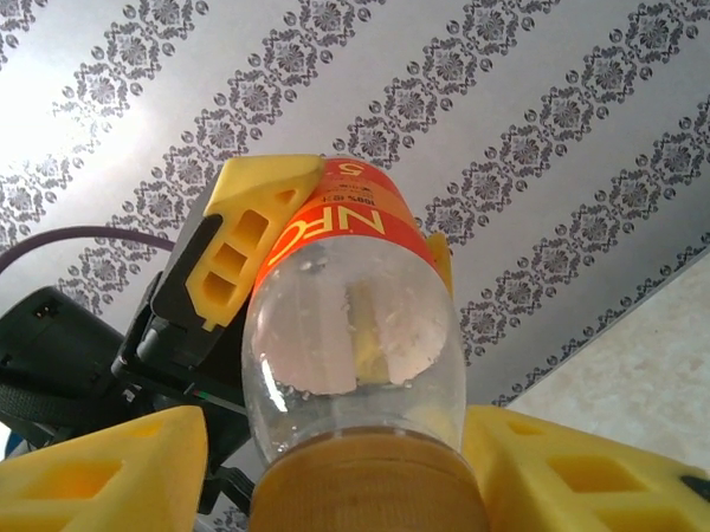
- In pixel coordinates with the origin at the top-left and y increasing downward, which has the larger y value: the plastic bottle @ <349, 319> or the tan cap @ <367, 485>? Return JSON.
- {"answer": "the tan cap"}
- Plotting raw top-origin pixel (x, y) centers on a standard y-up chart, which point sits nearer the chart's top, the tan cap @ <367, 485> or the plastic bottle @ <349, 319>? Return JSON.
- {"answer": "the tan cap"}
